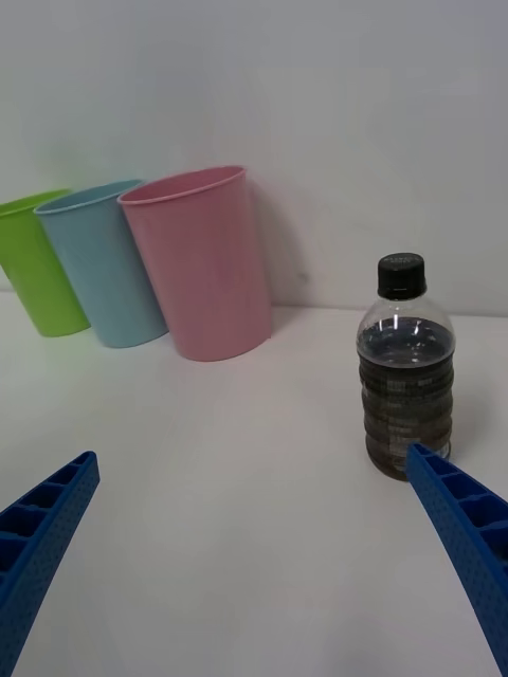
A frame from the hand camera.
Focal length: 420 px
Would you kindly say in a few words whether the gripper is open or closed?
It is open

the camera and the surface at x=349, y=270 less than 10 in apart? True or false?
false

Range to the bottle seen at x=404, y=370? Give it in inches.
11.2

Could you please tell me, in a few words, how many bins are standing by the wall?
Three bins

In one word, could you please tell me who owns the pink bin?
Unknown

